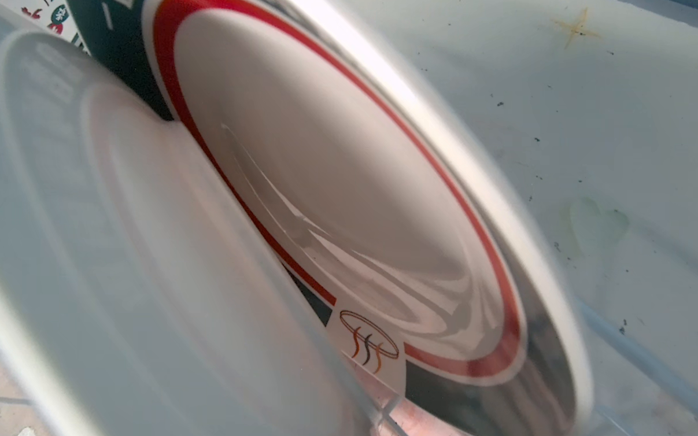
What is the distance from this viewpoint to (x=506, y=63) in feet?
0.924

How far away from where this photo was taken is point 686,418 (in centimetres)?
18.9

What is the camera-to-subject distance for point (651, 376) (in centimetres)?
19.7

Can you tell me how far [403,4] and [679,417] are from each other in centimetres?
31.1

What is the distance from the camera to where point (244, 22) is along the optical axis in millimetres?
70

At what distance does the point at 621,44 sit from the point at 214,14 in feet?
0.976

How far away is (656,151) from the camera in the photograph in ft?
0.785

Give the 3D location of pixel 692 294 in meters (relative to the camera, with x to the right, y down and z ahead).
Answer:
(0.192, 0.040, 0.208)

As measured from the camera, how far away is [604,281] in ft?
0.719

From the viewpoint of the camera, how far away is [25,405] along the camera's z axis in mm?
264

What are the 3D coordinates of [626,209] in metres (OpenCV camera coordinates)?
(0.168, -0.004, 0.231)

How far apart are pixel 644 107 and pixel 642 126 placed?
0.013 m

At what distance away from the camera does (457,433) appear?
0.206m

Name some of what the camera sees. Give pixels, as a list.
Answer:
- green-rimmed plate (342,174)
